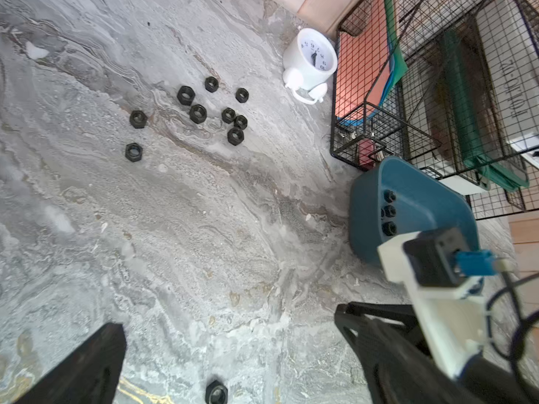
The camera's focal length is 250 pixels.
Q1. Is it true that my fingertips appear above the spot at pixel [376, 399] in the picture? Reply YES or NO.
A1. YES

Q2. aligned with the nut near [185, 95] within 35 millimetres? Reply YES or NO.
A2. NO

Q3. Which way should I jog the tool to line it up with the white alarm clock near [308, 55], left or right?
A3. right

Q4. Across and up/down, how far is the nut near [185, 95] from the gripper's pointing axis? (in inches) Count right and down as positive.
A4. (-2.9, -1.6)

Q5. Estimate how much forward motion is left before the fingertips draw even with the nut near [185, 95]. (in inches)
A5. 11.2

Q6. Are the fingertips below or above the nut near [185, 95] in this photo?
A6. below

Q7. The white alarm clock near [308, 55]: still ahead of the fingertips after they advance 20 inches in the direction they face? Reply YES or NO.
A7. NO

